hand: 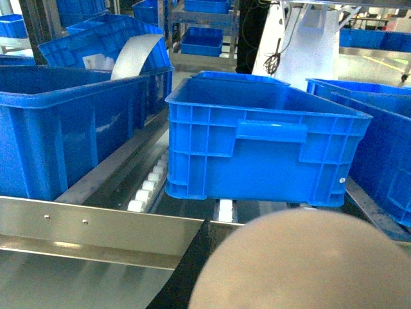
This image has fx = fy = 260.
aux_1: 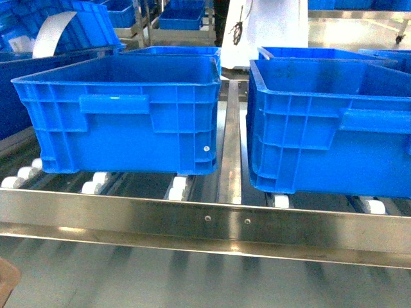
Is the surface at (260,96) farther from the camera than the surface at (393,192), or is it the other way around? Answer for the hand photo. surface at (260,96)
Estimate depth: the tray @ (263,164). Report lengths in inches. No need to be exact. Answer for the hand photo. 16
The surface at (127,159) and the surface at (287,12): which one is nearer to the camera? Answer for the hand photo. surface at (127,159)
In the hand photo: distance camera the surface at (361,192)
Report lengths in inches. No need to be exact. 19
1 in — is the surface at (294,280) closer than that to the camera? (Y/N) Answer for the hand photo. N
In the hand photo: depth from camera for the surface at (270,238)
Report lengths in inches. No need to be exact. 3
